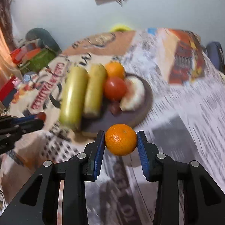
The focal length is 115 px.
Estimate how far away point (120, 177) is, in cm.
13.9
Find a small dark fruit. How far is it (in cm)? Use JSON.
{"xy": [115, 107], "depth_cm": 21.0}
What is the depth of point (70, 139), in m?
0.20
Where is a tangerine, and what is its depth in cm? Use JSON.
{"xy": [121, 139], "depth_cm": 10.0}
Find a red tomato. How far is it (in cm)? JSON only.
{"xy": [115, 88], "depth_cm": 21.4}
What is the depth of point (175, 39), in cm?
33.7
